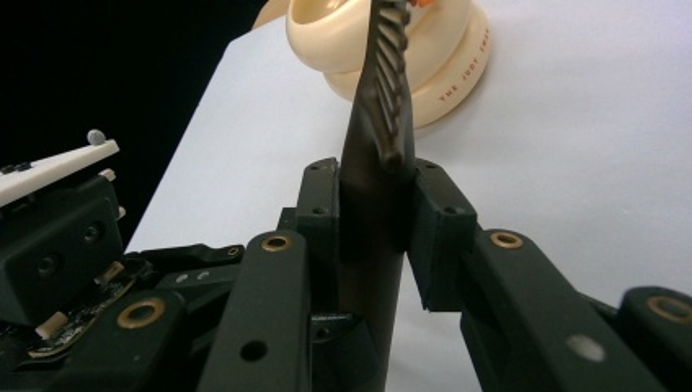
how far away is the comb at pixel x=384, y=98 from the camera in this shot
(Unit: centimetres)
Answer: 8.5cm.
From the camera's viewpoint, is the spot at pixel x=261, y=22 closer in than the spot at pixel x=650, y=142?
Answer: No.
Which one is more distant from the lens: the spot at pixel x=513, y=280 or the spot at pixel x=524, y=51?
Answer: The spot at pixel x=524, y=51.
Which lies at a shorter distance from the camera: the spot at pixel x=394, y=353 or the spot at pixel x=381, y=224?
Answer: The spot at pixel x=381, y=224.
